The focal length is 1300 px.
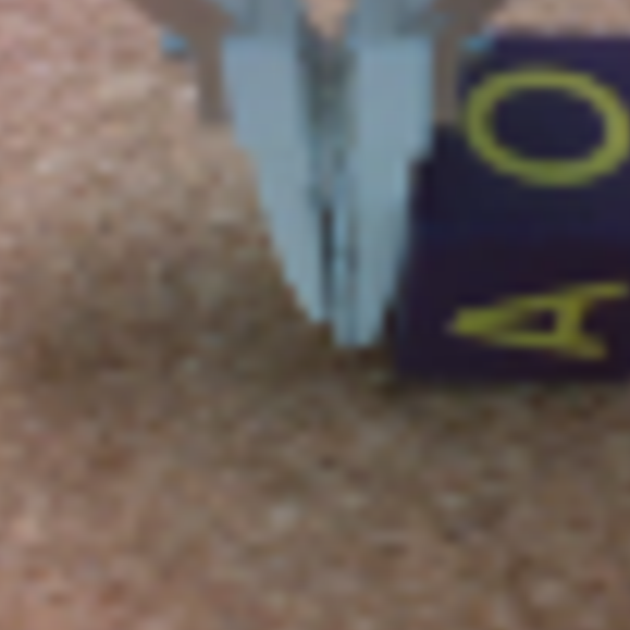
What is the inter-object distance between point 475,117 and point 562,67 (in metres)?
0.01

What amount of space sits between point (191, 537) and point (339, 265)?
0.04 meters

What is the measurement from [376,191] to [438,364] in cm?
3.0

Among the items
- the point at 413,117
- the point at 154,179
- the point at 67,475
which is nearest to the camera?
the point at 413,117

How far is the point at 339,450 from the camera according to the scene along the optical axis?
17.8 cm

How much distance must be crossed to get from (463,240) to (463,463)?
0.03m

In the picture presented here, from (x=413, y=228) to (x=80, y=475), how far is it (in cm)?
5.7

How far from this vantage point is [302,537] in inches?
6.78

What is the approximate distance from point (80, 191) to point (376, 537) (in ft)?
0.25

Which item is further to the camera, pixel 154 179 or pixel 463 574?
pixel 154 179

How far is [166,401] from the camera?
0.19 m

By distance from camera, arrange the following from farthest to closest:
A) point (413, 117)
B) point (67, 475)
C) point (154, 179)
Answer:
point (154, 179) > point (67, 475) > point (413, 117)

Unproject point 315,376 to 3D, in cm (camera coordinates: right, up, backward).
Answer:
(0.0, -0.9, -18.5)

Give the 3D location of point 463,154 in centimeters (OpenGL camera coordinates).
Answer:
(2.0, 2.1, -17.1)

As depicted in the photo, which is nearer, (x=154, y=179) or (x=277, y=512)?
(x=277, y=512)

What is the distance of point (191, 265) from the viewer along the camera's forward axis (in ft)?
0.65

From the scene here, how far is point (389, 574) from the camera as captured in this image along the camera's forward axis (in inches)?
6.62

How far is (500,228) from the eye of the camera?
0.541 feet

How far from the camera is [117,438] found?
18.3 cm

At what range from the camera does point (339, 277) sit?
0.590ft

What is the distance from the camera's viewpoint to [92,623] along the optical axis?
6.65 inches

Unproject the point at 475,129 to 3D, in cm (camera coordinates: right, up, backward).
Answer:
(2.2, 2.5, -17.3)

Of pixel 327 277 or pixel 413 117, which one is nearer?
pixel 413 117
